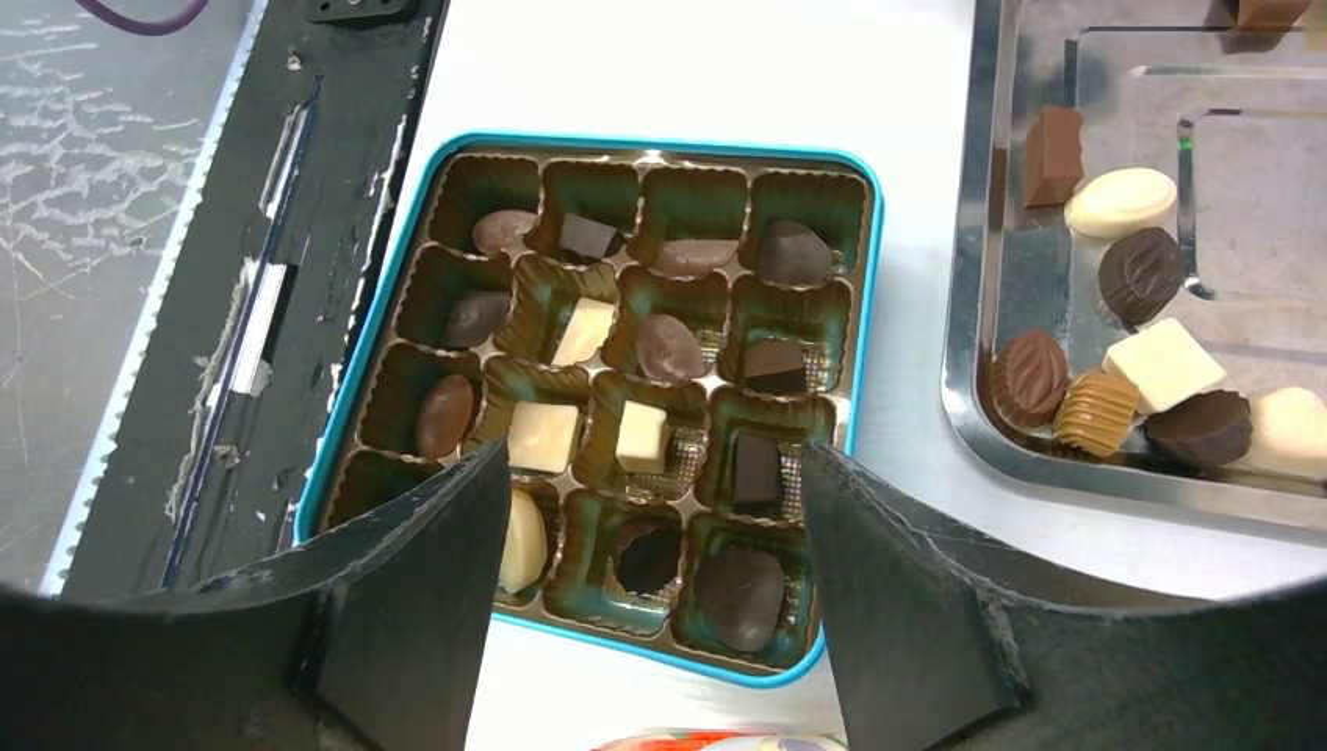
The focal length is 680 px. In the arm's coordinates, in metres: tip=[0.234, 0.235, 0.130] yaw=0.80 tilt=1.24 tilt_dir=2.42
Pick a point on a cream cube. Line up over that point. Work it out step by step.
Cream cube: at (1158, 359)
Where the gripper would land: (695, 511)
Error right in the picture ≈ 0.163 m
Error up in the picture ≈ 0.051 m
Picture right, in the arm's axes = (cos(yaw), sin(yaw)) = (cos(0.80), sin(0.80)) = (0.697, 0.717)
Picture up, in the arm's axes = (-sin(yaw), cos(yaw)) = (-0.717, 0.697)
Move = error right × picture right + error up × picture up = 0.163 × (0.697, 0.717) + 0.051 × (-0.717, 0.697) = (0.077, 0.152) m
New position = tip + move = (0.234, 0.235) + (0.077, 0.152) = (0.311, 0.387) m
Length of the move = √(0.077² + 0.152²) = 0.170 m
Lined up already (within 0.02 m)? 0.170 ≥ 0.02, so no
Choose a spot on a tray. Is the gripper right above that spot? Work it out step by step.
Tray: at (679, 191)
Where the gripper would land: (695, 511)
Error right in the picture ≈ -0.004 m
Error up in the picture ≈ 0.129 m
Picture right, in the arm's axes = (cos(yaw), sin(yaw)) = (cos(0.80), sin(0.80)) = (0.697, 0.717)
Picture up, in the arm's axes = (-sin(yaw), cos(yaw)) = (-0.717, 0.697)
Move = error right × picture right + error up × picture up = -0.004 × (0.697, 0.717) + 0.129 × (-0.717, 0.697) = (-0.095, 0.087) m
New position = tip + move = (0.234, 0.235) + (-0.095, 0.087) = (0.139, 0.322) m
Length of the move = √((-0.095)² + 0.087²) = 0.129 m
Lined up (within 0.02 m)? 0.129 ≥ 0.02, so no
